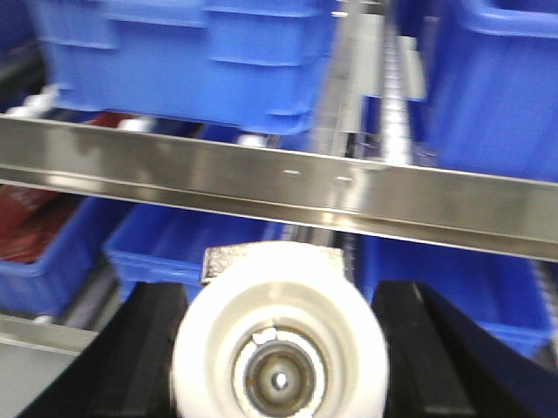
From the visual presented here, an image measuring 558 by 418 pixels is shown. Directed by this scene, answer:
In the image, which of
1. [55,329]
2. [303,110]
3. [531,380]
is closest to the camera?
[531,380]

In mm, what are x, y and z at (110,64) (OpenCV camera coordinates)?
(-188, -147, 490)

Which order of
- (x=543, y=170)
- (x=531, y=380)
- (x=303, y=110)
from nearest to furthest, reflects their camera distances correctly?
1. (x=531, y=380)
2. (x=543, y=170)
3. (x=303, y=110)

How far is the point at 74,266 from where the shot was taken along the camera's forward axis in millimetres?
996

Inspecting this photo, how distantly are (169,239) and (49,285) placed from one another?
0.858 ft

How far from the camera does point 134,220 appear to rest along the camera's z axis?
0.887m

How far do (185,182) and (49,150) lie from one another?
172 millimetres

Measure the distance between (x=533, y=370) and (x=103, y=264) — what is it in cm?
113.1

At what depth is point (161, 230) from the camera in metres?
0.947

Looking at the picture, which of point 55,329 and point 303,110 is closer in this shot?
point 303,110

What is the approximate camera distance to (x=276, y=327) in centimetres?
10.1

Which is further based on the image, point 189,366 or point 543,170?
point 543,170

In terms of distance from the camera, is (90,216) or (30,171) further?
(90,216)

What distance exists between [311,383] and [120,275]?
0.889 meters

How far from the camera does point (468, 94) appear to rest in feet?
1.326

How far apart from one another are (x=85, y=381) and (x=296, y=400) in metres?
0.043

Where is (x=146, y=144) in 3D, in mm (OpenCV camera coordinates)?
(-152, -58, 503)

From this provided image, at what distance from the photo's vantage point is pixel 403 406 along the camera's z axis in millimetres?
82

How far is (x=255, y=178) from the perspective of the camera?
488 mm

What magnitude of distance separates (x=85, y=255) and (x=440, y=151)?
0.863m

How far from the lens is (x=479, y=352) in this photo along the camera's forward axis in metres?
0.077

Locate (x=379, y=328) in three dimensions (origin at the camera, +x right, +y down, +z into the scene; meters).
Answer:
(0.023, 0.030, 0.096)

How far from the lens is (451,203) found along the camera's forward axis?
18.35 inches
